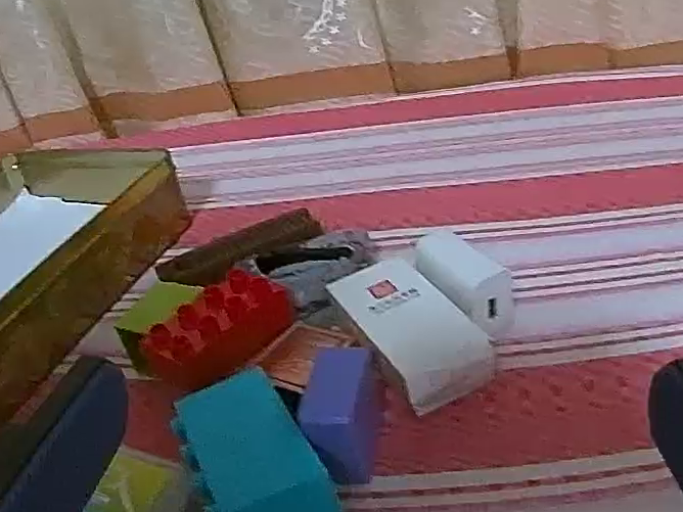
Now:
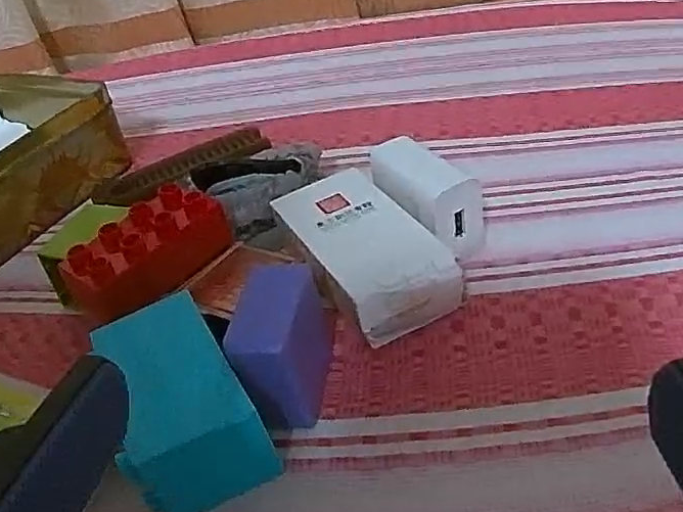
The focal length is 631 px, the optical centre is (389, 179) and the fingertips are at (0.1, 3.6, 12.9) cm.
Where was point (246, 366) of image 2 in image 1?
[317, 433]
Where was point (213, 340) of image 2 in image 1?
[285, 410]
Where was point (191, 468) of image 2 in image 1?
out of view
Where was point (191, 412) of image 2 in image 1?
[267, 471]
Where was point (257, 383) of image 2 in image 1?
[325, 447]
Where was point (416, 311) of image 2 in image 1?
[455, 385]
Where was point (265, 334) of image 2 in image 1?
[334, 407]
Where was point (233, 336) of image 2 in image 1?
[306, 409]
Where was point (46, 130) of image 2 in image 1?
[120, 201]
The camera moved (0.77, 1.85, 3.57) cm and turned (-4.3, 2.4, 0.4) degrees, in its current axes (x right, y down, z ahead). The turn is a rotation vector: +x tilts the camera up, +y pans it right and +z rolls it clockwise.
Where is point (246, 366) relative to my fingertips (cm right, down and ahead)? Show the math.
In image 1: (317, 433)
Lens distortion: significant, but it mostly cancels in the depth
Corrected for the turn = (317, 433) rotated by (4.3, -2.4, -0.4) degrees = (294, 381)
Shift in x = 294 - 246 = 48 px
Pixels from centre = 294 - 389 = -95 px
Depth = (focal length · move right - pixels from centre · move ahead) / shift = (631 · 0.77 - (-95) · 3.57) / 48 = (485.87 - (-339.15)) / 48 = 825.02 / 48 = 17.2 cm
Right of the camera ≈ -4.1 cm
Down from the camera ≈ 5.4 cm
From the fingertips = (right, down, depth) - fingertips = (-4.1, 5.4, 17.2) - (0.1, 3.6, 12.9) = (-4.2, 1.8, 4.3) cm
Would closing now pinch that exact spot? no
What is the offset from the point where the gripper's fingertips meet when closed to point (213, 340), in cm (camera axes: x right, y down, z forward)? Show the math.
In image 1: (285, 410)
Lens distortion: significant, but it mostly cancels in the depth
Corrected for the turn = (285, 410) rotated by (4.3, -2.4, -0.4) degrees = (262, 360)
Shift in x = 262 - 213 = 49 px
Pixels from centre = 262 - 389 = -127 px
Depth = (focal length · move right - pixels from centre · move ahead) / shift = (631 · 0.77 - (-127) · 3.57) / 49 = (485.87 - (-453.39)) / 49 = 939.26 / 49 = 19.2 cm
Right of the camera ≈ -5.6 cm
Down from the camera ≈ 5.2 cm
From the fingertips = (right, down, depth) - fingertips = (-5.6, 5.2, 19.2) - (0.1, 3.6, 12.9) = (-5.7, 1.6, 6.3) cm
Would closing now pinch that exact spot? no
